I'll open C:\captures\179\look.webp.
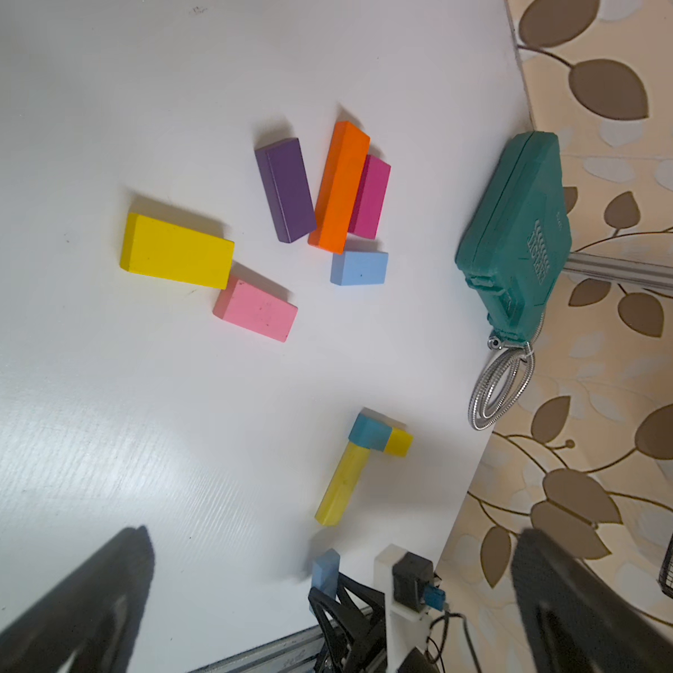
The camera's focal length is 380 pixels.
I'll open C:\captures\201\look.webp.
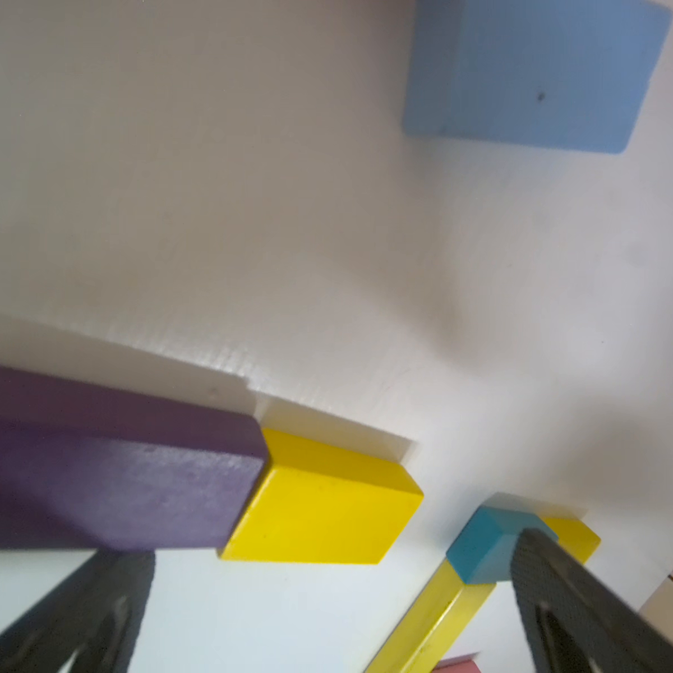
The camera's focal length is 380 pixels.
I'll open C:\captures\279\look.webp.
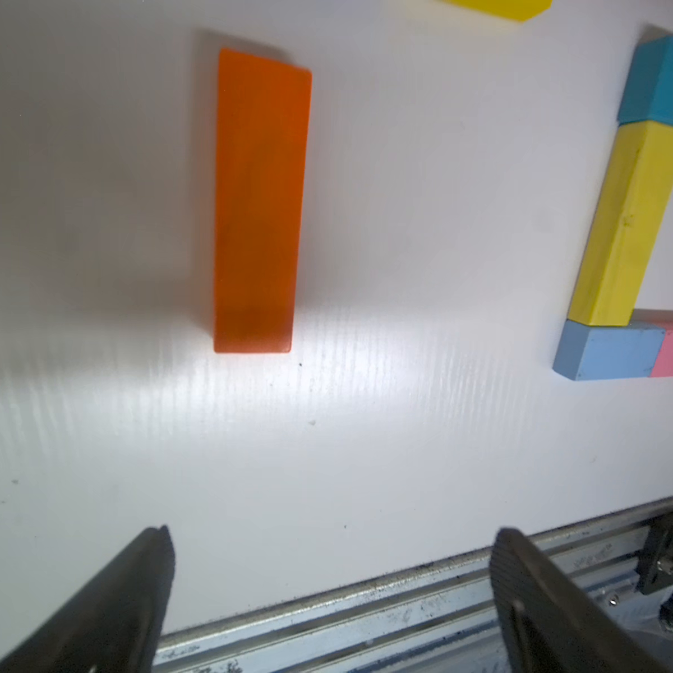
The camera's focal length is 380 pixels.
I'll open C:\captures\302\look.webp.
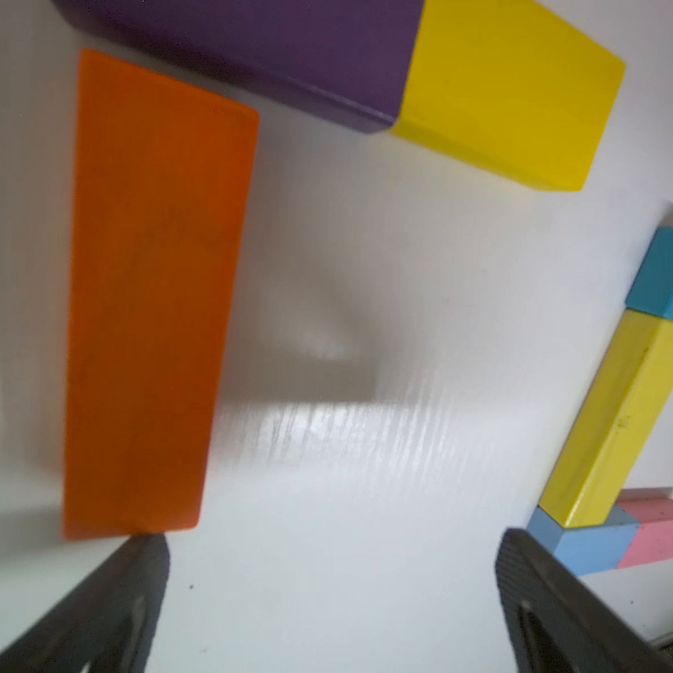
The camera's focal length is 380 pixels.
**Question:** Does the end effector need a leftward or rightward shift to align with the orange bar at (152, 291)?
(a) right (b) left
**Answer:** b

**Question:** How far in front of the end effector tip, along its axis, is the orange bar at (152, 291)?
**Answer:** 0.6 centimeters

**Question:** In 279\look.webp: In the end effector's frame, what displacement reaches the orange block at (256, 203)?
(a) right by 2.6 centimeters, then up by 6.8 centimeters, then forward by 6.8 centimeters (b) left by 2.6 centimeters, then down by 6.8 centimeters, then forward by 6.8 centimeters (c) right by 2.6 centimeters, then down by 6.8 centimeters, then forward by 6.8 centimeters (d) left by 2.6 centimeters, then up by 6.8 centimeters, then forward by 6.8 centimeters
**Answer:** d

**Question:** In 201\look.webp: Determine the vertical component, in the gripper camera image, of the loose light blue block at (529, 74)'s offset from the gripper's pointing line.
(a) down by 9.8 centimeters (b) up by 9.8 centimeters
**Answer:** b

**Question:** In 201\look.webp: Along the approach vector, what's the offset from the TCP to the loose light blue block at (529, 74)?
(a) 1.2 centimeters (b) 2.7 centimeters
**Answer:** b

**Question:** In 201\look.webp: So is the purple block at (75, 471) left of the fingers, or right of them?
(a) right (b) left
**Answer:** b

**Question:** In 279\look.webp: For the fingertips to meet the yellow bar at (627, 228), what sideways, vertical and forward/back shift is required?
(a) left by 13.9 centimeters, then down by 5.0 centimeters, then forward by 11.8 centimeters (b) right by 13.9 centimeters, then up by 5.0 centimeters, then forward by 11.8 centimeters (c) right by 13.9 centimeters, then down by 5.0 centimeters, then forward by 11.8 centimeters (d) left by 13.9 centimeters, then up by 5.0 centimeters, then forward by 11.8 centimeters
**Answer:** b

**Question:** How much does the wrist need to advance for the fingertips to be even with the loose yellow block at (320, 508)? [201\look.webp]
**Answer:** 0.9 centimeters

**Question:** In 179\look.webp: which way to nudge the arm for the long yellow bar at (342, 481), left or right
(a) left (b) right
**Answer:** b

